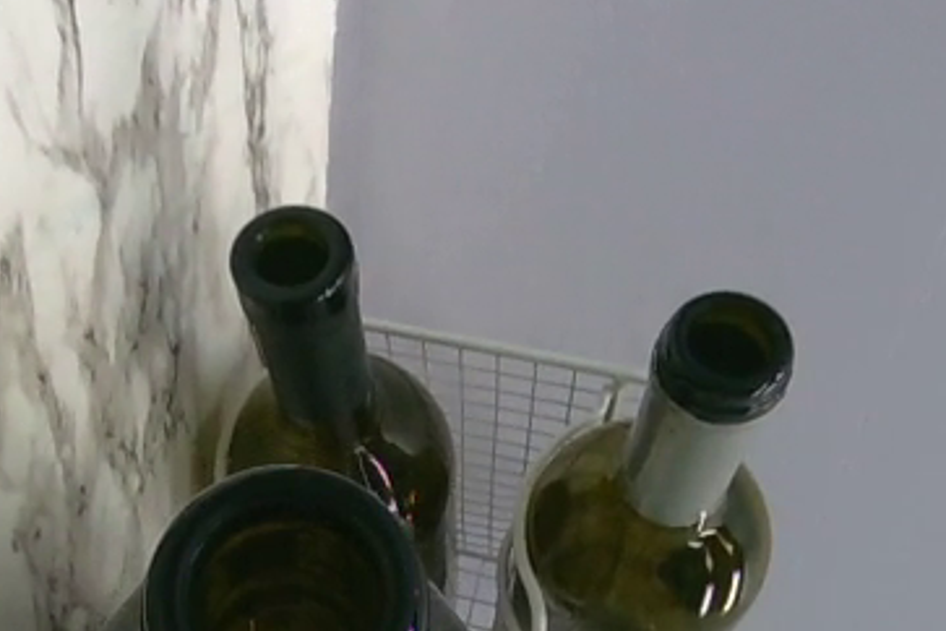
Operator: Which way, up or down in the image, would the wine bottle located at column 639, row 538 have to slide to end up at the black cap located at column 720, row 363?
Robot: up
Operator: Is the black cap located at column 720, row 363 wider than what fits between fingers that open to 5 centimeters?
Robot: nope
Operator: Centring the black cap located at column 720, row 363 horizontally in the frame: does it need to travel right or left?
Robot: left
